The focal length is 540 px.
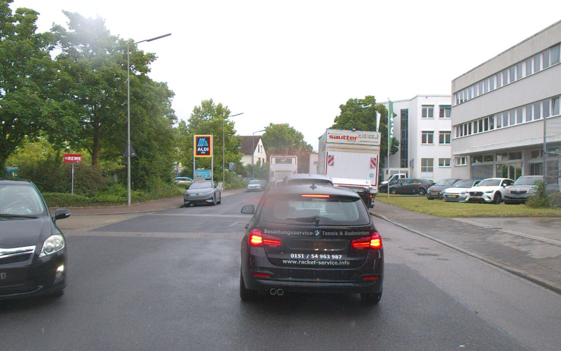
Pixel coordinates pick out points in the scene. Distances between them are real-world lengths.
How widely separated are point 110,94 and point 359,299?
83.5ft

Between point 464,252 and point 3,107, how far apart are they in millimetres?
22352

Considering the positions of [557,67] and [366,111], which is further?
[366,111]

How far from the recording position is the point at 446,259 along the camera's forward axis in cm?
1090

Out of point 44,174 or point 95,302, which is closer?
point 95,302

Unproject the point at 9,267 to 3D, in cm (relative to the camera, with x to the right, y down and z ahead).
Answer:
(-312, 101, 616)

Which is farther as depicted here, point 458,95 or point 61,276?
point 458,95

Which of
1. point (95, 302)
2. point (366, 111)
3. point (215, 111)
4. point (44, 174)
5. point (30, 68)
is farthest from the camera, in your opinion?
point (366, 111)

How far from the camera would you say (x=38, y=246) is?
257 inches

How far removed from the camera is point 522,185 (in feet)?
91.1

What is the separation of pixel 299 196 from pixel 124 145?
101 ft

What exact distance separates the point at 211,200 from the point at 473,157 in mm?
35418

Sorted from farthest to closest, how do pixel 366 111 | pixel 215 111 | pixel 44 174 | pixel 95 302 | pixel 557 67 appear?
pixel 366 111
pixel 215 111
pixel 557 67
pixel 44 174
pixel 95 302

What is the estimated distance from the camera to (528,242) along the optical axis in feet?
43.5

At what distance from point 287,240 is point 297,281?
0.44 m

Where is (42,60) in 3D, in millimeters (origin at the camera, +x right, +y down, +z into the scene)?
(-12185, -5595, 27483)

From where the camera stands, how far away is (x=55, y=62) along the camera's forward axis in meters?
30.3

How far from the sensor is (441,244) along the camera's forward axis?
13690mm

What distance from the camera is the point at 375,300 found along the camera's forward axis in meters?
5.87

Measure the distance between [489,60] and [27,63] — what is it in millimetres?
41675

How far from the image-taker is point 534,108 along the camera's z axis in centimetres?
4569

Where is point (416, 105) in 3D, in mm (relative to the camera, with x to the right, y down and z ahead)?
(19670, -9675, 77401)

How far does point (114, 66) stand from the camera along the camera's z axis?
29.1 metres
